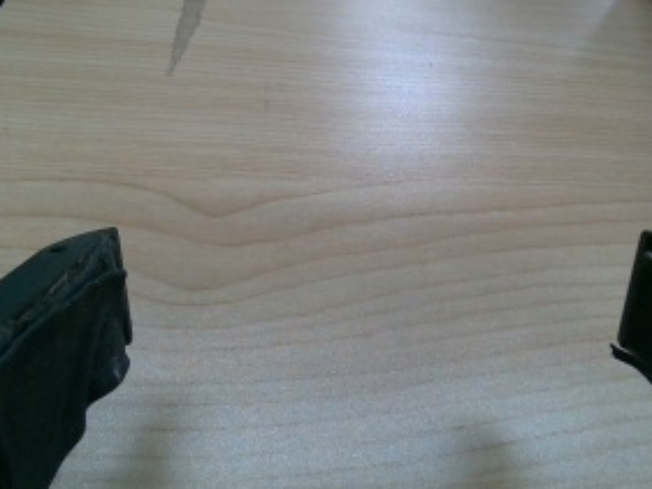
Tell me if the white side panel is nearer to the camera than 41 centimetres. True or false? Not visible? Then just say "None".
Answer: None
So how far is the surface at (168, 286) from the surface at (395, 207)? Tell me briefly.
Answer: About 6.9 centimetres, straight-line.
